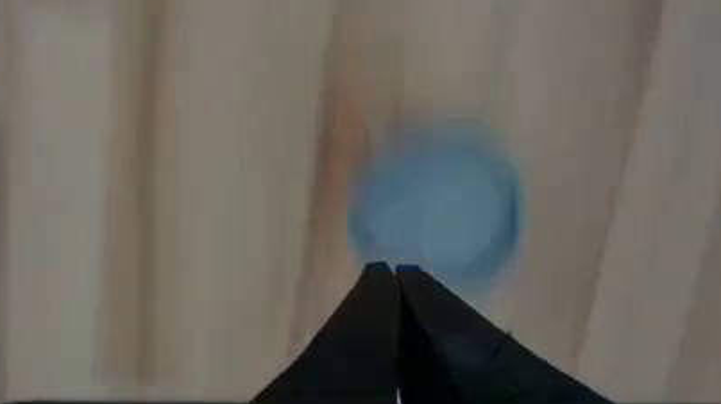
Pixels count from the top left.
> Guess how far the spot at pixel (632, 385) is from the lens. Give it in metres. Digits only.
0.288
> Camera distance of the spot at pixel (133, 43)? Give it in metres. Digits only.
0.248
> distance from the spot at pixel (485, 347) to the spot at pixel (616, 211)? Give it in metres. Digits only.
0.224
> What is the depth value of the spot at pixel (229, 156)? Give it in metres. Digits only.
0.259
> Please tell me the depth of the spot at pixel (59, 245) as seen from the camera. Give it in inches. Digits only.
10.4
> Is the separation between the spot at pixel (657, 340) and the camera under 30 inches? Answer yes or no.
Yes
